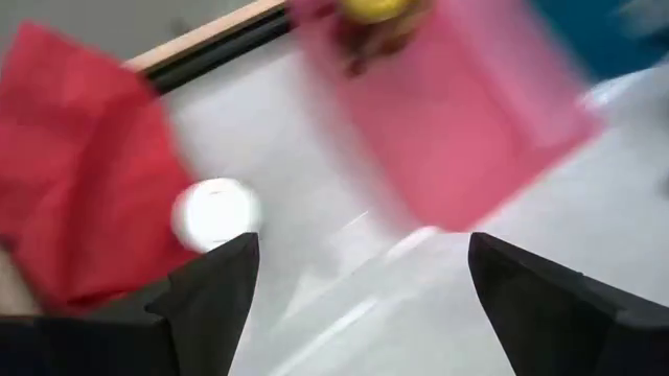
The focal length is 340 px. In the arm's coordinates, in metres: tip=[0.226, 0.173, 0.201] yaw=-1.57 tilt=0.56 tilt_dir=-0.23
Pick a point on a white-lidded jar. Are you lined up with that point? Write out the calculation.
White-lidded jar: at (214, 212)
Spot straight below the gripper: (316, 256)
Error right in the image ≈ -0.071 m
Error up in the image ≈ 0.025 m
Image right, in the arm's axes = (cos(yaw), sin(yaw)) = (cos(-1.57), sin(-1.57)) = (0.001, -1.000)
Image up, in the arm's axes = (-sin(yaw), cos(yaw)) = (1.000, 0.001)
Move = error right · image right + error up · image up = -0.071 · (0.001, -1.000) + 0.025 · (1.000, 0.001) = (0.025, 0.071) m
Target = tip + move = (0.226, 0.173) + (0.025, 0.071) = (0.251, 0.244) m
Distance to move = √(0.025² + 0.071²) = 0.075 m
Lined up (within 0.02 m)? 0.075 ≥ 0.02, so no
